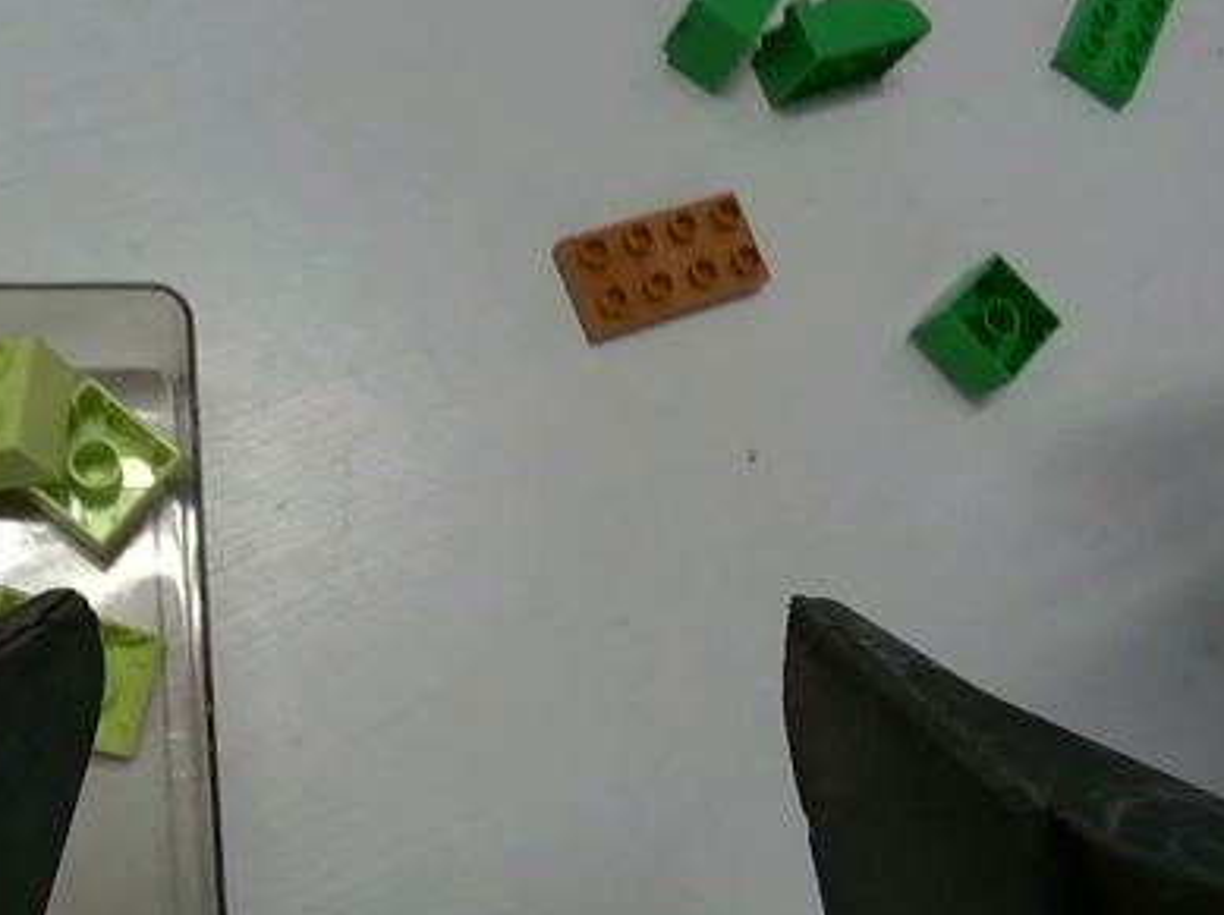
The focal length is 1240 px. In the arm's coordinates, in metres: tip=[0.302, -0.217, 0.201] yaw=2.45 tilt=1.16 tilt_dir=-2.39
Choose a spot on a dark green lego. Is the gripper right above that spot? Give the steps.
Dark green lego: pixel (715, 33)
Where the gripper would land: (260, 729)
Gap right in the picture ~ 0.128 m
Gap up in the picture ~ 0.215 m
Picture right, in the arm's axes = (cos(yaw), sin(yaw)) = (cos(2.45), sin(2.45)) = (-0.770, 0.638)
Picture up, in the arm's axes = (-sin(yaw), cos(yaw)) = (-0.638, -0.770)
Move = gap right * picture right + gap up * picture up = 0.128 * (-0.770, 0.638) + 0.215 * (-0.638, -0.770) = (-0.236, -0.084) m
Goal = tip + move = (0.302, -0.217) + (-0.236, -0.084) = (0.066, -0.301) m
Length of the move = sqrt((-0.236)**2 + (-0.084)**2) = 0.251 m
Lined up (within 0.02 m)? 0.251 >= 0.02, so no
